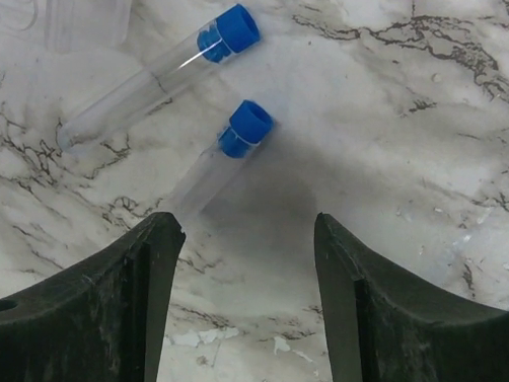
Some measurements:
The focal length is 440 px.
- Is the gripper's aim off from the blue cap at <251, 123> by more than 4.7 centimeters? (yes/no)
- no
- Does a 1 centimeter forward stroke of the gripper carry the fingertips past the tube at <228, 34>? (yes/no)
- no
- To be placed on the tube, does the blue cap at <251, 123> have to go down or up in the frame?
- up
